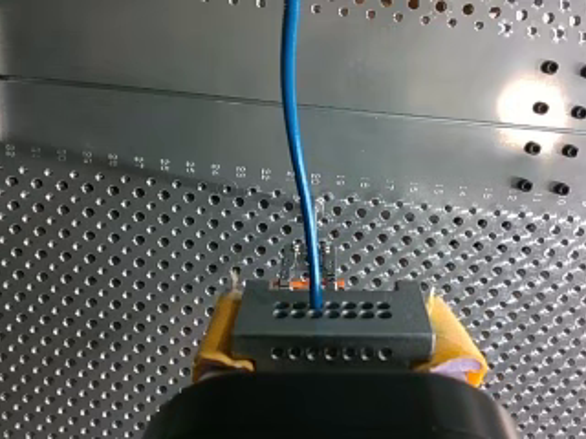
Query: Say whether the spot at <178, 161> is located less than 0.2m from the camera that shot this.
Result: No.
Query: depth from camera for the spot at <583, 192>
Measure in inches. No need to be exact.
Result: Around 17in.
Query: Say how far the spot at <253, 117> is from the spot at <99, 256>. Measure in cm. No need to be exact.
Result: Around 17cm.
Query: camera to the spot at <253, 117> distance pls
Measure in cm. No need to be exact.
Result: Around 43cm.
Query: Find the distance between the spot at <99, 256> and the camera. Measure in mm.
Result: Around 468mm.
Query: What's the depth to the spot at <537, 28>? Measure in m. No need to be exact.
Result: Around 0.40m.
